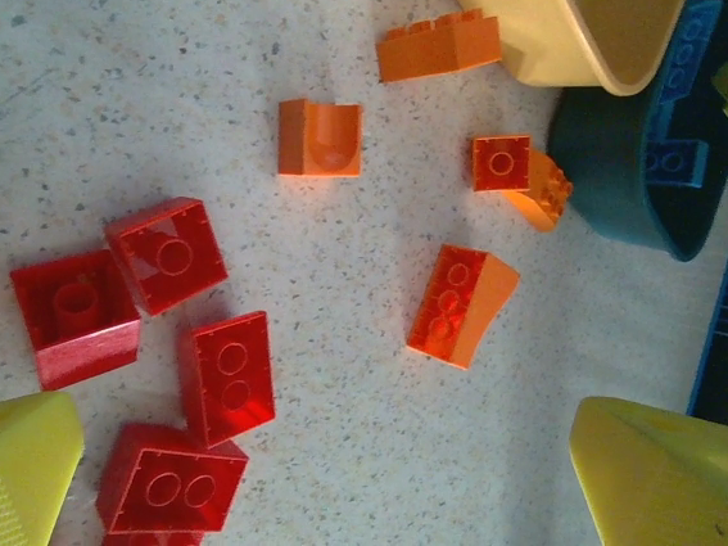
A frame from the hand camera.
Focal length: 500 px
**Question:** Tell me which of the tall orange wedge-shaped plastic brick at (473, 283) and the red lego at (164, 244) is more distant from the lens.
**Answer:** The tall orange wedge-shaped plastic brick

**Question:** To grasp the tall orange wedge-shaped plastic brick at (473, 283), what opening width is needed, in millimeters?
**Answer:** 38 millimeters

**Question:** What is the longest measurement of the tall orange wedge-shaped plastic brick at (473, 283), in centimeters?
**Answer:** 6.2 centimeters

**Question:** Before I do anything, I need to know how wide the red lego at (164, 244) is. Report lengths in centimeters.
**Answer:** 3.2 centimeters

